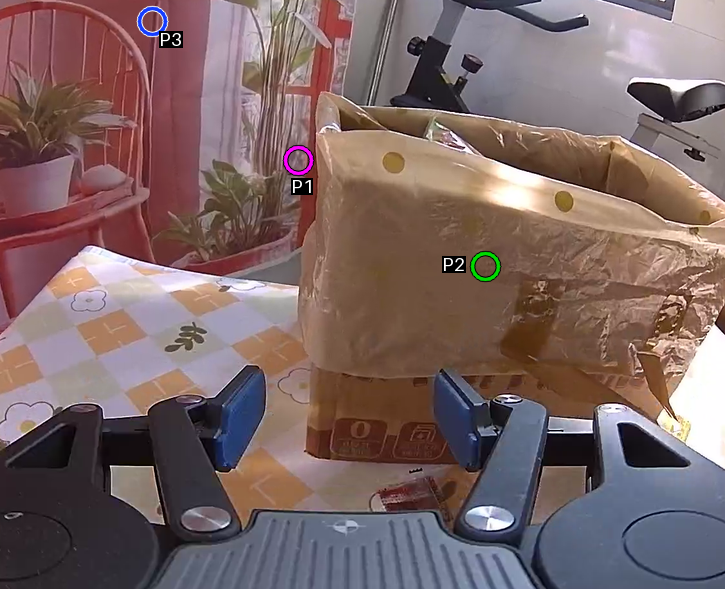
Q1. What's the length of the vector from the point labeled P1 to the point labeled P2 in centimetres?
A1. Approx. 87.6 centimetres

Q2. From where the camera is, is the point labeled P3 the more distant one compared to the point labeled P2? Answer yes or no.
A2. Yes

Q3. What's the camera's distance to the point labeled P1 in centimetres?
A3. Approx. 104.8 centimetres

